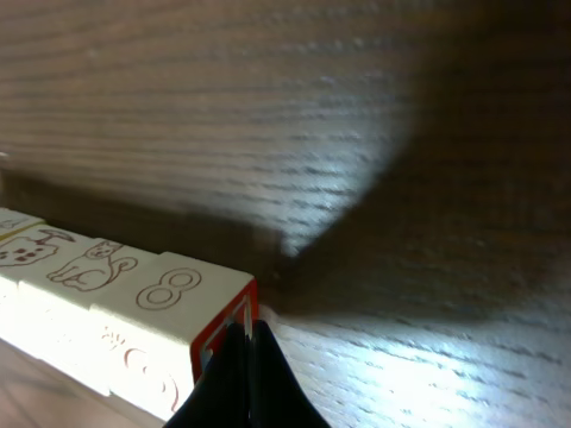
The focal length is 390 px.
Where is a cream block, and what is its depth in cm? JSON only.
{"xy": [162, 315], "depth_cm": 9.0}
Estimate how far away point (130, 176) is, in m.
0.112
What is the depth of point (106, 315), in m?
0.092
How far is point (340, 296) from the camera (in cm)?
9.0
